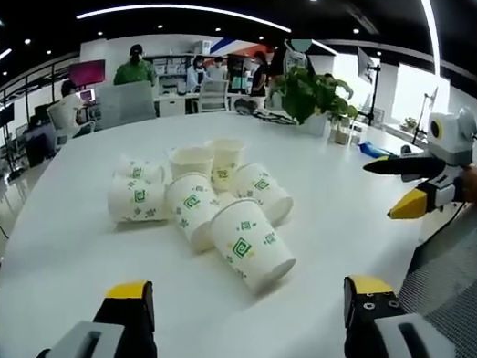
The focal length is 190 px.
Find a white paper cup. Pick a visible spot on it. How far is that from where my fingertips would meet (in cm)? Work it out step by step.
Where the fingertips would meet: at (243, 265), depth: about 12.4 cm
White paper cup: at (254, 183), depth: about 27.4 cm
Forward = object depth - fingertip depth = 27.4 - 12.4 = 15.0 cm
Right of the fingertips: about 1.2 cm
Down from the fingertips: about -6.2 cm
Straight-line distance = sqrt(forward^2 + right^2 + down^2) = sqrt(15.0^2 + 1.2^2 + (-6.2)^2) = 16.3 cm
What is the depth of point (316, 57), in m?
5.077
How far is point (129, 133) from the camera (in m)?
0.692
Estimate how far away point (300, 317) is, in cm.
16.3
